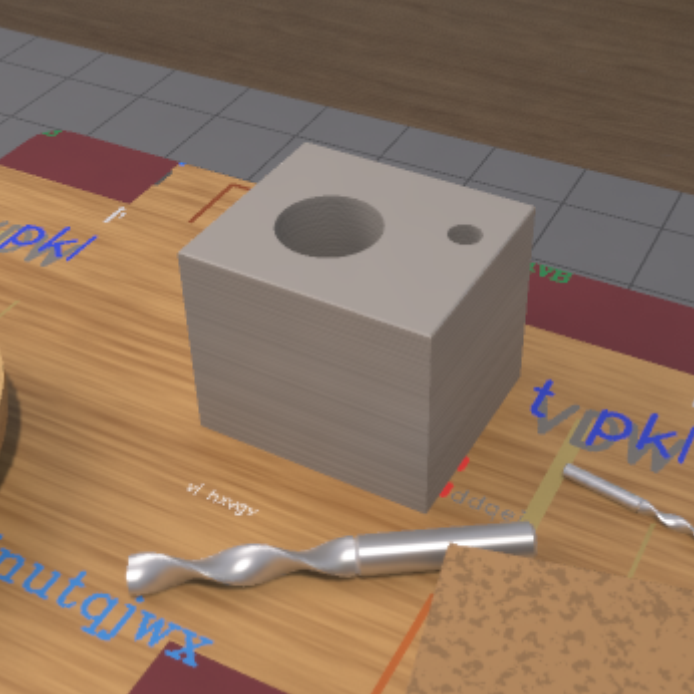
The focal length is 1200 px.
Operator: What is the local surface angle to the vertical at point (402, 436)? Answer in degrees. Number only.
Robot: 0
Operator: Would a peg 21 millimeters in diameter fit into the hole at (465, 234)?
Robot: no
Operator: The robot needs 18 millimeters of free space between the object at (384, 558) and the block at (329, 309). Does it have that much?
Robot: no
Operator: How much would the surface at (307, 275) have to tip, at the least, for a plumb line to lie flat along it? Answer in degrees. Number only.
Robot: 90
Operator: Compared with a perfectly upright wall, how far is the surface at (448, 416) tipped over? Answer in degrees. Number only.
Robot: 0
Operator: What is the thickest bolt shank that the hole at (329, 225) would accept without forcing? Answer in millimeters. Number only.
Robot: 31
